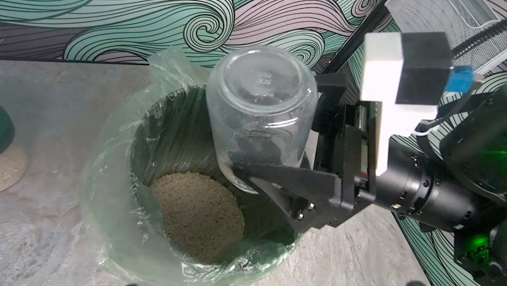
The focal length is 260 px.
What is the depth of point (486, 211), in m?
0.209
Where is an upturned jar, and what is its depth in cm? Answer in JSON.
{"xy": [261, 99], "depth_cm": 17.9}
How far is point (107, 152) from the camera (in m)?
0.229
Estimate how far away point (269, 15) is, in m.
0.644
